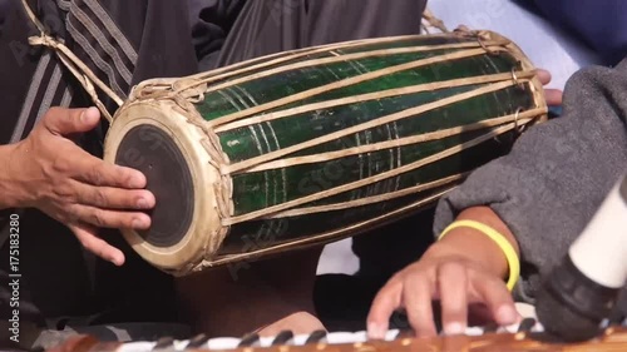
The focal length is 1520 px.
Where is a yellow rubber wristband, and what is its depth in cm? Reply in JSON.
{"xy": [498, 241], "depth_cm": 152.1}
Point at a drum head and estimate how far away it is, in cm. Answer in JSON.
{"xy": [168, 183], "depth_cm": 152.2}
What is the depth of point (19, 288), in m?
1.779
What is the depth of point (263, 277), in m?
1.719
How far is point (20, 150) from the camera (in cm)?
165.7
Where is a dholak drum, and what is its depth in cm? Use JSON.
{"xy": [312, 140], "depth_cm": 156.4}
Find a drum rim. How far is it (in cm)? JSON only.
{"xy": [201, 184], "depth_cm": 149.1}
